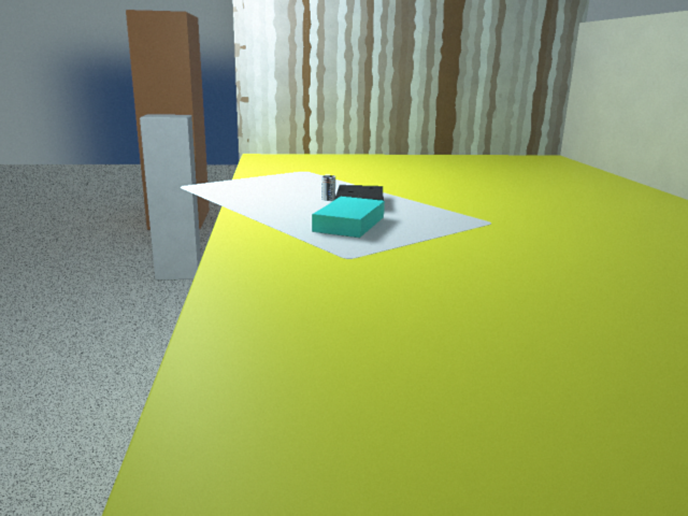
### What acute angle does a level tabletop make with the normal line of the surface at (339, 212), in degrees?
88

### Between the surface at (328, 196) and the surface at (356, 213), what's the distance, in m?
0.223

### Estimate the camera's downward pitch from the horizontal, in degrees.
19

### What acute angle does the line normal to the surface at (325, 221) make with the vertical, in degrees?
89

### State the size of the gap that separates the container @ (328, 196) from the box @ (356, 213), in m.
0.095

